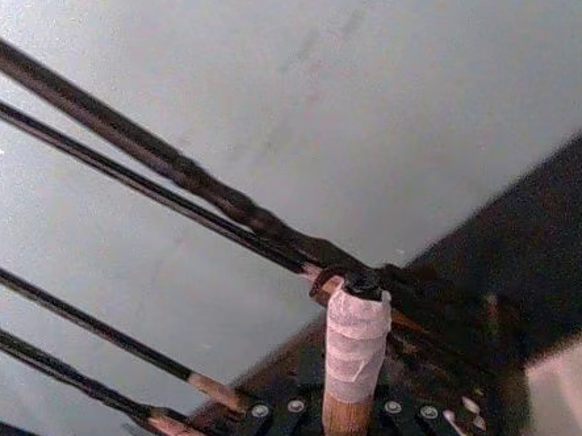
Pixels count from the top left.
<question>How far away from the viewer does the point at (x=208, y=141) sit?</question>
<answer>41.9 centimeters.</answer>
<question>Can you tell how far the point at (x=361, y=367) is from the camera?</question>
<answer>13.1 centimeters.</answer>
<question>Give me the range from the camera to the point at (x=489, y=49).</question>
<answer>31.7 centimeters.</answer>
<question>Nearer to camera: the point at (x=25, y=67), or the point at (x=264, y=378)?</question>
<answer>The point at (x=25, y=67).</answer>
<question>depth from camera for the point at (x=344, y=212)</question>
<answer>43.9 centimeters.</answer>
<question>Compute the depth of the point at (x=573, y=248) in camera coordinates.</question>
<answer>28.7 centimeters.</answer>
